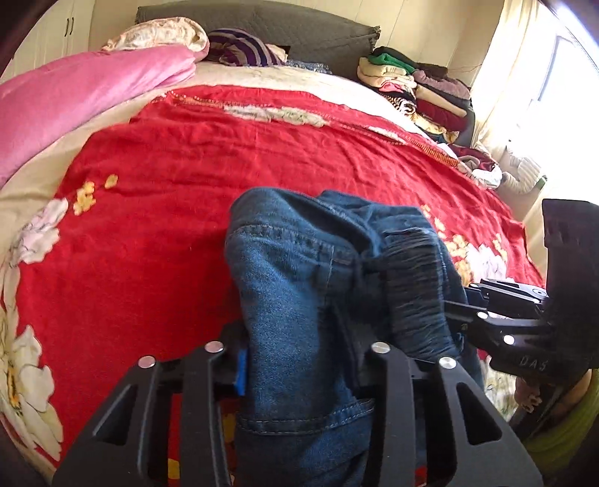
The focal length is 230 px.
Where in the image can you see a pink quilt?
(75, 97)

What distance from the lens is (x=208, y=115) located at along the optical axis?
29.7 centimetres

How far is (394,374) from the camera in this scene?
62 millimetres

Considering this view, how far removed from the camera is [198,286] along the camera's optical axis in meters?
0.141

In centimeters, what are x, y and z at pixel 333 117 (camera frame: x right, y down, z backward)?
(8.1, -29.5, -46.4)

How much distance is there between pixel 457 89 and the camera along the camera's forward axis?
118.6 centimetres

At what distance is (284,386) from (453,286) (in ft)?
0.412

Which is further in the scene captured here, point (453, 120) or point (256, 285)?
point (453, 120)

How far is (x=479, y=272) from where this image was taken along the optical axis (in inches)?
8.64

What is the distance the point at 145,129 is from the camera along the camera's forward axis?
0.220 m

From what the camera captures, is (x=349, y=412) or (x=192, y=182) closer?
(x=349, y=412)

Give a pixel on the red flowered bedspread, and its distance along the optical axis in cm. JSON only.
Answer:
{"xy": [187, 180], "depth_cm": 20.1}

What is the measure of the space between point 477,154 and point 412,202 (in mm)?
1630

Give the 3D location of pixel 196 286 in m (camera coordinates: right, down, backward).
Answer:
(-0.067, 0.027, -0.140)

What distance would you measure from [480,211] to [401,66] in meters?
1.624

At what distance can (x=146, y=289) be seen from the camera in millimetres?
127

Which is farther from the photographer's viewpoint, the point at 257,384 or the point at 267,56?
the point at 267,56

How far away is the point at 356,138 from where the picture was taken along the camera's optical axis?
0.373 m

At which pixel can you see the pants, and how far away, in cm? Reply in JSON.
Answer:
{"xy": [300, 284], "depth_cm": 11.2}
